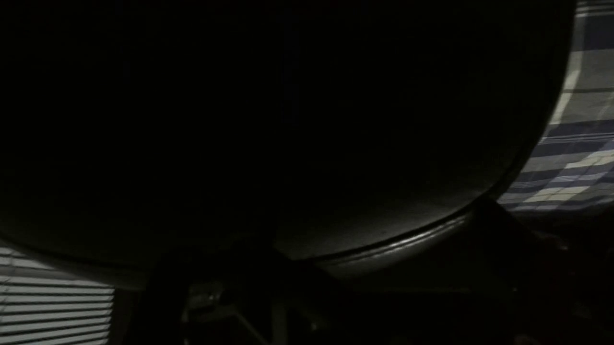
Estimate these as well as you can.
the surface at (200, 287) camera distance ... 104 millimeters
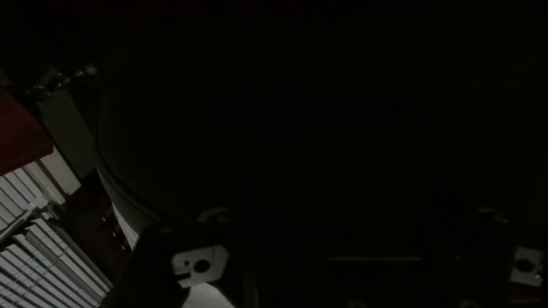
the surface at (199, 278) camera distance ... 115 millimeters
